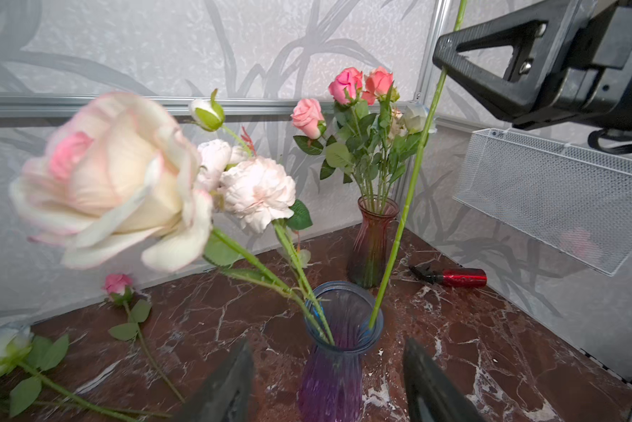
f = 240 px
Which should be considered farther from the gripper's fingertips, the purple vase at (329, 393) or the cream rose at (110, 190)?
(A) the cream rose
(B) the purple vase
B
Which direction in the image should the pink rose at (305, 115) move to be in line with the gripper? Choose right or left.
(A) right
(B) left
A
